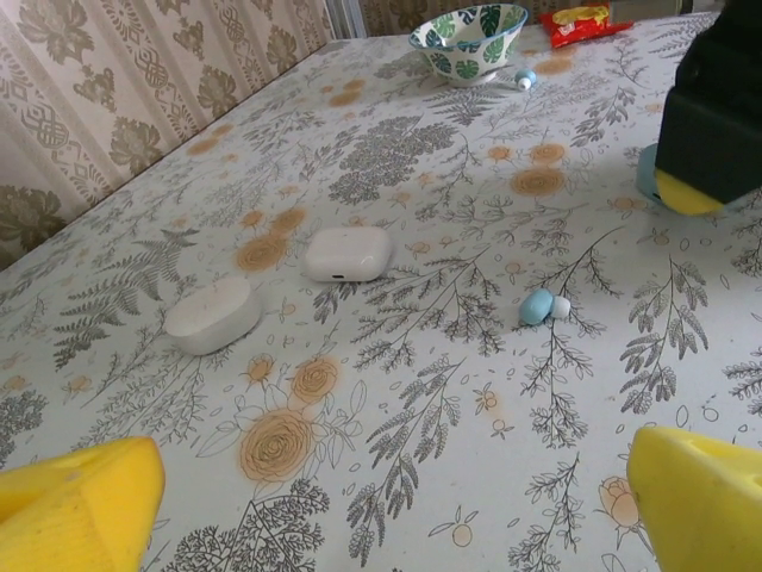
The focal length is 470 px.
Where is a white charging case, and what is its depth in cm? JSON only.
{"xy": [355, 253], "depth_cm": 30.7}
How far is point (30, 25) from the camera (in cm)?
44.6
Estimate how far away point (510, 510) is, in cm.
19.1
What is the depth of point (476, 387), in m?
0.24
